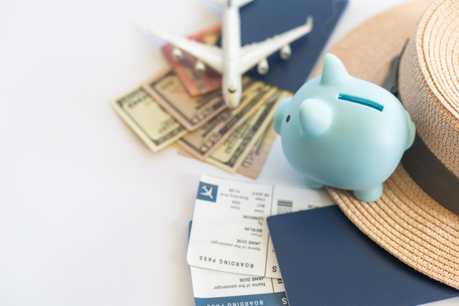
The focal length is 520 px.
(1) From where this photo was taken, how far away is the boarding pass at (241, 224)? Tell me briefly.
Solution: Depth: 427 millimetres.
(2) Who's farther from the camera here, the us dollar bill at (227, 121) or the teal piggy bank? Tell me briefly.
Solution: That's the us dollar bill.
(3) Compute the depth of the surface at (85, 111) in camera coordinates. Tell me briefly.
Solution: Approximately 498 millimetres.
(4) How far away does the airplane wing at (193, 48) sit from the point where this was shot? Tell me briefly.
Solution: Its depth is about 504 millimetres.
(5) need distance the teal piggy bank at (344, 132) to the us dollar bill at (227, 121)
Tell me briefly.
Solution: Best guess: 148 millimetres.
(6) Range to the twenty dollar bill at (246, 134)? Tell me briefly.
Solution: Around 481 millimetres.
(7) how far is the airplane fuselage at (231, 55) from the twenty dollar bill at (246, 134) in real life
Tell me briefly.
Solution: The distance is about 77 millimetres.
